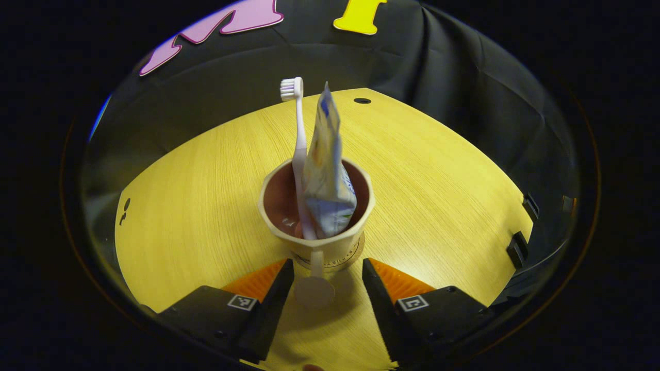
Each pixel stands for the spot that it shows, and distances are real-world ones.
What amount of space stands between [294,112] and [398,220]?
37.8cm

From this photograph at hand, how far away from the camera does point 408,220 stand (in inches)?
7.88

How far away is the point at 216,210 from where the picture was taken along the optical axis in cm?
21.7

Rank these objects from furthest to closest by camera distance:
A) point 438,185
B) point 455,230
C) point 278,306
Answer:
point 438,185 > point 455,230 > point 278,306

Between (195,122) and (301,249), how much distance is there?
480mm

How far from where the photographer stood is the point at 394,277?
103 millimetres

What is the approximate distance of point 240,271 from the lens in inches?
6.52

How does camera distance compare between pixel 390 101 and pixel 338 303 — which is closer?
pixel 338 303

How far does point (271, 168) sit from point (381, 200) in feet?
0.601

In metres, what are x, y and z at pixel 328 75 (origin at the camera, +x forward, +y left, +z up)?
(0.382, 0.001, 0.390)

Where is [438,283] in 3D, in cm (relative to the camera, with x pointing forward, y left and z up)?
(14.3, -14.0, -13.4)

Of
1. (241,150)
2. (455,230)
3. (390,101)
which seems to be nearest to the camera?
(455,230)

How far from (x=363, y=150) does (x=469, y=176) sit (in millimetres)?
232

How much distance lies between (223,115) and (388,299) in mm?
532

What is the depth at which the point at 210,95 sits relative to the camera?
0.873 feet

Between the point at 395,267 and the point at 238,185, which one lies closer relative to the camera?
the point at 395,267

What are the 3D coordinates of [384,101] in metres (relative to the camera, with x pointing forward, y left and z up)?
(0.423, -0.174, 0.314)

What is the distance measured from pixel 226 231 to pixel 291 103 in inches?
16.59

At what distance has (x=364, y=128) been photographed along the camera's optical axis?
327 mm

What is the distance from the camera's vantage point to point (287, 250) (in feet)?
0.608

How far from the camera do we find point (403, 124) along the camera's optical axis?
0.339m

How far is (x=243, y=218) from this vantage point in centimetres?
21.1

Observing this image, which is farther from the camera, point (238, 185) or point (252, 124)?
point (252, 124)
